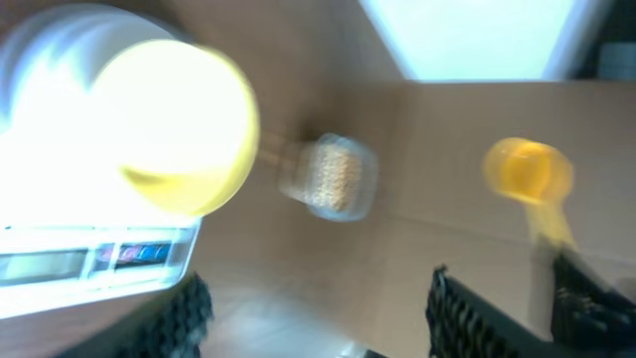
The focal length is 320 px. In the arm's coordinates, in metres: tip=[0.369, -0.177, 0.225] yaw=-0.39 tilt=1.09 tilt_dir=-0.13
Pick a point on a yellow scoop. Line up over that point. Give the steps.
Yellow scoop: pixel (529, 170)
Where the gripper would land: (9, 195)
Gap right in the picture ≈ 0.314 m
Gap up in the picture ≈ -0.009 m (measured in the arm's xy plane; from this camera angle, the point appears above the landing spot)
Picture right, in the arm's axes = (cos(yaw), sin(yaw)) = (cos(-0.39), sin(-0.39)) = (0.925, -0.380)
Picture up, in the arm's axes = (-sin(yaw), cos(yaw)) = (0.380, 0.925)
Move = gap right × picture right + gap up × picture up = 0.314 × (0.925, -0.380) + (-0.009) × (0.380, 0.925) = (0.287, -0.128) m
New position = tip + move = (0.369, -0.177) + (0.287, -0.128) = (0.656, -0.305) m
Distance to move = √(0.287² + (-0.128)²) = 0.314 m
Lined up already (within 0.02 m)? 0.314 ≥ 0.02, so no
